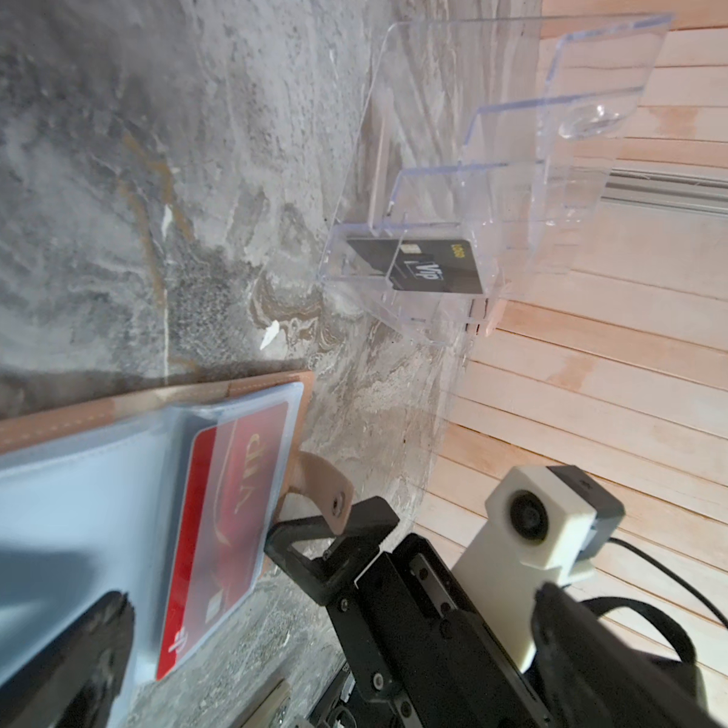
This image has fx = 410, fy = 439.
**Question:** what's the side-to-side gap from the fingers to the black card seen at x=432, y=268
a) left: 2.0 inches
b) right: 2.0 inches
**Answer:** b)

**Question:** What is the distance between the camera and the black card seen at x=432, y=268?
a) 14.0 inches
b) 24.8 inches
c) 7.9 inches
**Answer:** c)

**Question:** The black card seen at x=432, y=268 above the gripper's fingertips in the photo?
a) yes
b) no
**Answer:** a)

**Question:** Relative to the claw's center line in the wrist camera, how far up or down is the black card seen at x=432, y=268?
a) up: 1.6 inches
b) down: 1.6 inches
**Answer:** a)

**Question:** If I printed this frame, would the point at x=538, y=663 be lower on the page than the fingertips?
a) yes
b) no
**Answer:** a)

